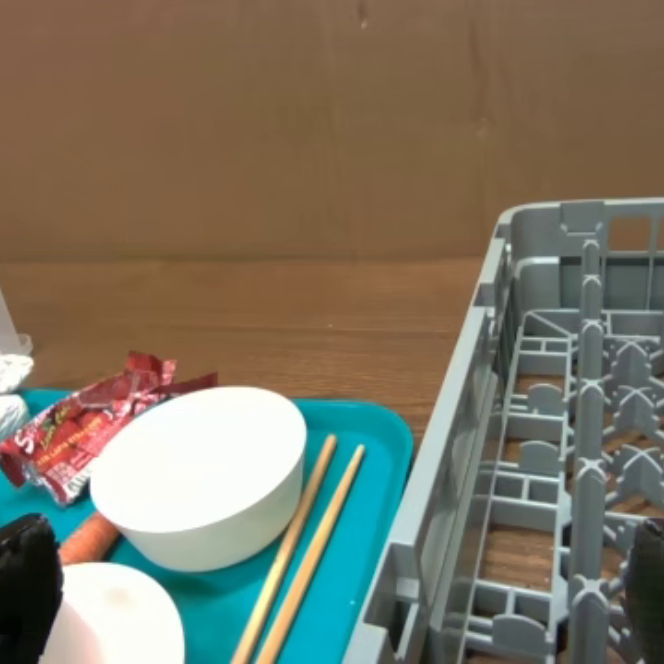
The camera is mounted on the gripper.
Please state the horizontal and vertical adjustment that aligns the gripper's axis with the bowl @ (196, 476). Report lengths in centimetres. It's 8.1 cm left and 13.9 cm down.
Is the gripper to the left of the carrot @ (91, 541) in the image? No
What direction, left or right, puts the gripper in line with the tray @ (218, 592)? Left for the tray @ (218, 592).
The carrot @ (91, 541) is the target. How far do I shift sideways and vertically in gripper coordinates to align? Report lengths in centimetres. Shift 13.7 cm left and 16.8 cm down.
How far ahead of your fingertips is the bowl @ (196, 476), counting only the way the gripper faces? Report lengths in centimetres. Roughly 19.3 cm ahead of the tips.
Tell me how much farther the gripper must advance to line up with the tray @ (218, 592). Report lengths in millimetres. 148 mm more.
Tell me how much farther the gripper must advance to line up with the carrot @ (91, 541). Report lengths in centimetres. Estimated 17.3 cm.
